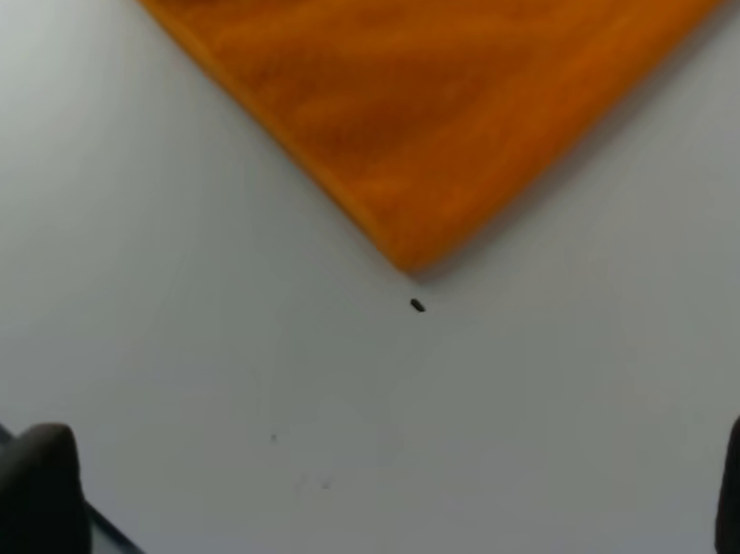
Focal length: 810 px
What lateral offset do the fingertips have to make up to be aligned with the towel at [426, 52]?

0.017 m right, more or less.

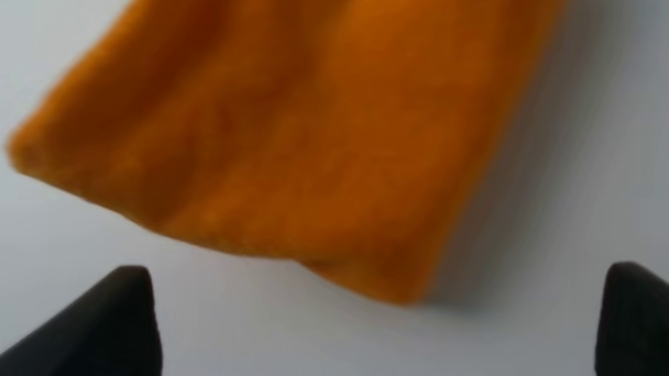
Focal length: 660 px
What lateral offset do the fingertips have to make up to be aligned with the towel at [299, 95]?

0.025 m left, more or less.

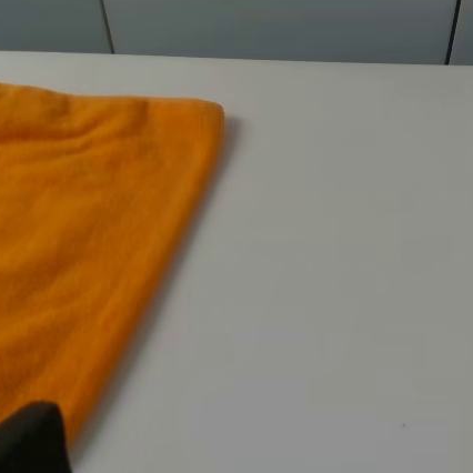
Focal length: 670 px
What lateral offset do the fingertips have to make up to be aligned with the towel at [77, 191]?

0.178 m left, more or less.

